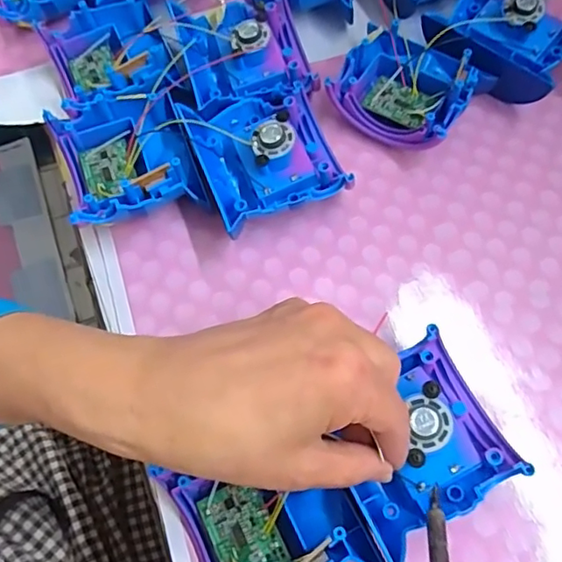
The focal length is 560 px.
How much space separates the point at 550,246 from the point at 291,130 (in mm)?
172

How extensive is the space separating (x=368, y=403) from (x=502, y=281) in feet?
0.539

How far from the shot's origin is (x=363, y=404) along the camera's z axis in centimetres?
20.8

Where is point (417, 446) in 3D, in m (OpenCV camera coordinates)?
(0.063, 0.076, 0.258)

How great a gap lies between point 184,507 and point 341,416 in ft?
0.361

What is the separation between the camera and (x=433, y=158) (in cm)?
36.8

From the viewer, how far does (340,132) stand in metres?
0.384

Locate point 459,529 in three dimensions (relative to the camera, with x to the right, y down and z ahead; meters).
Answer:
(0.087, 0.122, 0.274)

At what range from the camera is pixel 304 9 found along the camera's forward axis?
0.402m

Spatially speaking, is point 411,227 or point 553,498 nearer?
point 553,498

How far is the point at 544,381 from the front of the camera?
0.306 metres

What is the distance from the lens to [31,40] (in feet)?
1.352

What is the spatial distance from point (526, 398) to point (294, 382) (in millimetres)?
164

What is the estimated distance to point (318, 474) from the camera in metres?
0.220

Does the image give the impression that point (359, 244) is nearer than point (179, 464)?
No

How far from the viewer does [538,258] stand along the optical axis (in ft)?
1.106

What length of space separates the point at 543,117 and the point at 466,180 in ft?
0.257

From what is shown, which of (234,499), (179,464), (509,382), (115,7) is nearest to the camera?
(179,464)

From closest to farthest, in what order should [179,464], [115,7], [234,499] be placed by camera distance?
[179,464]
[234,499]
[115,7]

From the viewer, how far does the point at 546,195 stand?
0.354m

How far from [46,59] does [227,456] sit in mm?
337

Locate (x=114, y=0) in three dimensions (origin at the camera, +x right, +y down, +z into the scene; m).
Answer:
(-0.115, -0.193, 0.385)
